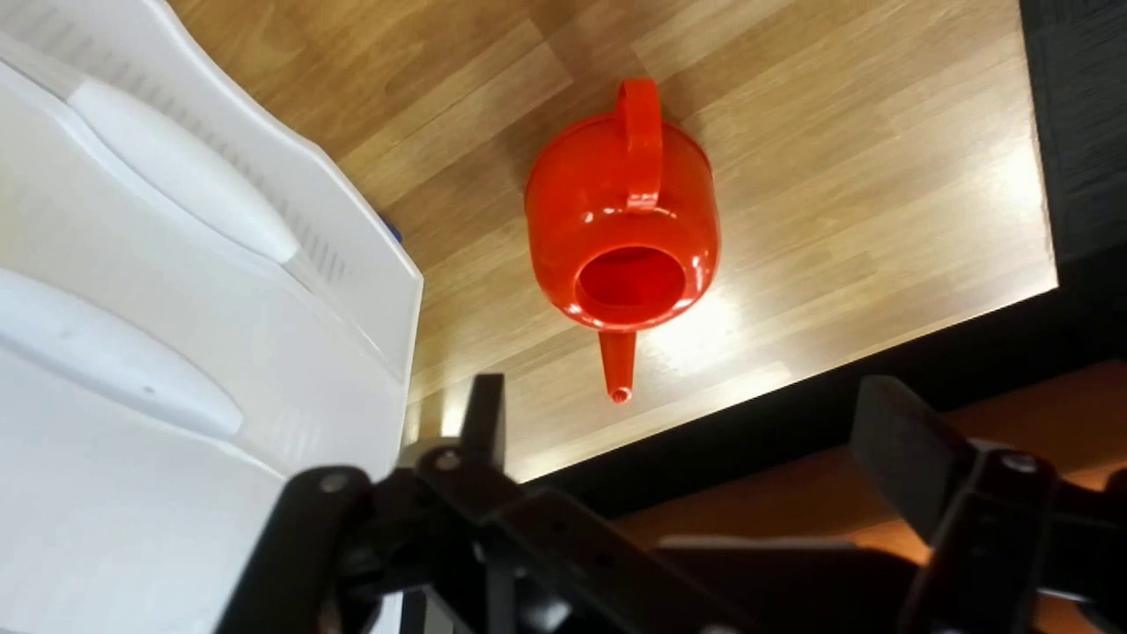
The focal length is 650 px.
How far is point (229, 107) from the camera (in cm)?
27.0
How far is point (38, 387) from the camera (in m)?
0.15
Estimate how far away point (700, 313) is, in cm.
50.3
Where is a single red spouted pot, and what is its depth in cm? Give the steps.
Location: (607, 230)
Opposite edges: (543, 292), (713, 185)
Size in pixels = sqrt((713 - 543)**2 + (292 - 185)**2) = 201 px
Real size ~ 10.9 cm
Distance from the camera = focal length * real size / size in pixels = 650 * 10.9 / 201 = 35.2 cm
